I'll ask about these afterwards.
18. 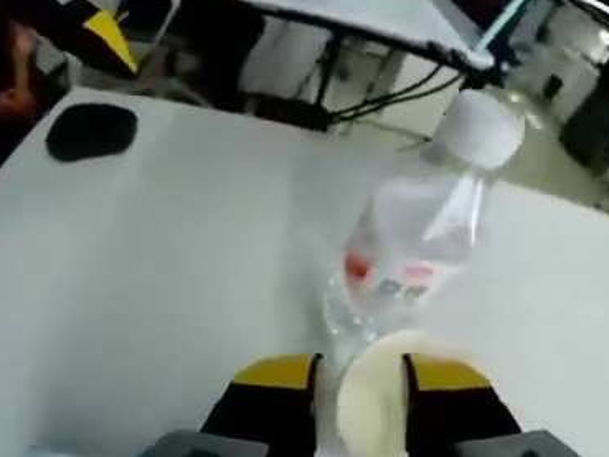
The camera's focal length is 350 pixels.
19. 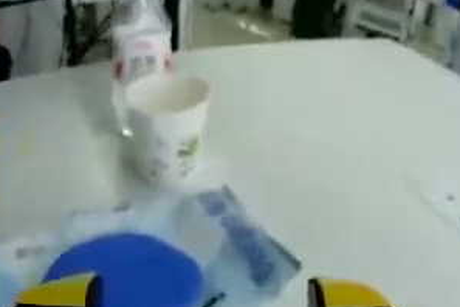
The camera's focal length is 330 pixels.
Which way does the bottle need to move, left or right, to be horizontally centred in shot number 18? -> left
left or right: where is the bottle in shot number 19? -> left
